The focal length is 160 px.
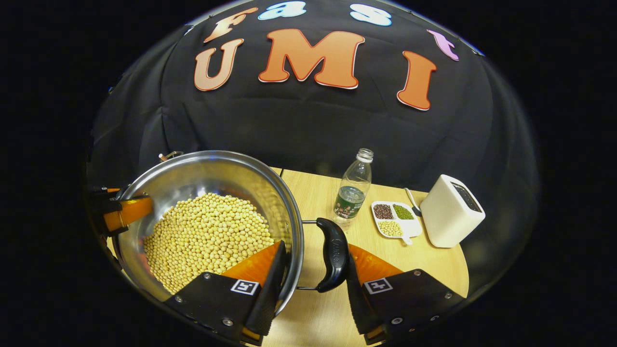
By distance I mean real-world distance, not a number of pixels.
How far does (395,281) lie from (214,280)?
3.65 inches

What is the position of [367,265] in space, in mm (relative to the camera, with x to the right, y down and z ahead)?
(40, 56, 86)

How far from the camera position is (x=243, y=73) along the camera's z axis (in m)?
0.423

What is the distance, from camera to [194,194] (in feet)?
0.617

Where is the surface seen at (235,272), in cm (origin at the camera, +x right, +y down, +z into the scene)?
(-4.2, 5.8, 7.8)

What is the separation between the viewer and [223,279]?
6.2 centimetres

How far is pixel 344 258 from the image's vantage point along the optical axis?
0.101 m

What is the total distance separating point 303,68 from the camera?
39.3 cm

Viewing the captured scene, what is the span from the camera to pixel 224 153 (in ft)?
0.581

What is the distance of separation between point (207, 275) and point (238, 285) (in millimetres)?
20

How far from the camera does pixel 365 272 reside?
7.8 centimetres

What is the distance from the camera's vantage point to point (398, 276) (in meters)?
0.060

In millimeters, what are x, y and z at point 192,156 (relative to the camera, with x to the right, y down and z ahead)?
(-152, -49, 171)

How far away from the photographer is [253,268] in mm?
85

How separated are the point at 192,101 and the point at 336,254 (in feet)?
2.784
